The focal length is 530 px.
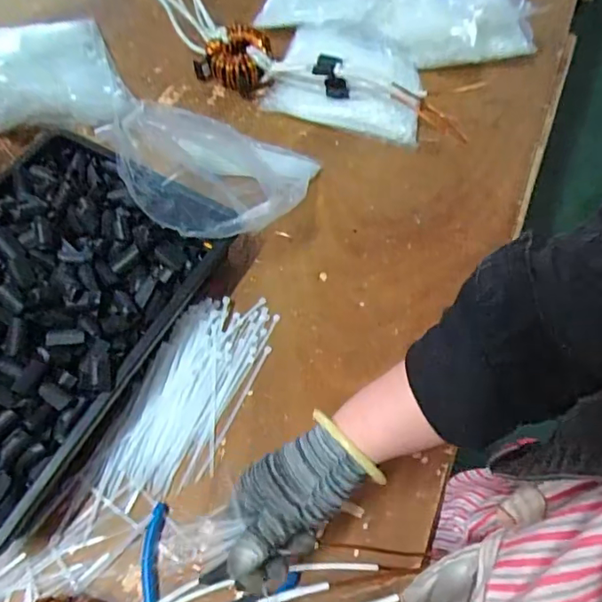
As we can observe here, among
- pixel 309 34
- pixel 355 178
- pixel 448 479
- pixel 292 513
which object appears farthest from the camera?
pixel 309 34

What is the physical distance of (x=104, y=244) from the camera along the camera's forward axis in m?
0.496

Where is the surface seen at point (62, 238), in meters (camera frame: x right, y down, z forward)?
(-0.223, -0.059, 0.494)

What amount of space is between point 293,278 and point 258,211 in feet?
0.319

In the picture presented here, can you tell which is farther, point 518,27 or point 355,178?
point 518,27

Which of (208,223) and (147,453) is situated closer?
(147,453)

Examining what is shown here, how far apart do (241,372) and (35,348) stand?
18.7 centimetres

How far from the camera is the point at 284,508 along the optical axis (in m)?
0.361

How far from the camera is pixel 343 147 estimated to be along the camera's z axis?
0.674 metres

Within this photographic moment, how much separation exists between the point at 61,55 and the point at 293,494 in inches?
23.80

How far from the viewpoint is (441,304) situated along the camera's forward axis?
58.9 cm

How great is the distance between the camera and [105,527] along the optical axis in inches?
17.93

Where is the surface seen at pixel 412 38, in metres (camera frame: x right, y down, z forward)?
(0.150, -0.353, 0.711)

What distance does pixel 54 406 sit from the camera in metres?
0.433

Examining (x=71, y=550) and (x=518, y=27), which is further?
(x=518, y=27)

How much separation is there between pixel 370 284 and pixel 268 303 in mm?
118

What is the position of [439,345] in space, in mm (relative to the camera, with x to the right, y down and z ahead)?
(92, 30, 351)

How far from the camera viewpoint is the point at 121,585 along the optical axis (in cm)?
43.8

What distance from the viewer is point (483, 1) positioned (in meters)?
0.711

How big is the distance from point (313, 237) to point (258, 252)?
0.067 m

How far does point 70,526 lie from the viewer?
0.452 m

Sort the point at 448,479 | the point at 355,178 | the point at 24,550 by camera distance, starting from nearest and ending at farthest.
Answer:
the point at 24,550, the point at 448,479, the point at 355,178

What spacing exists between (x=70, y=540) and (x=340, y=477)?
0.253 meters
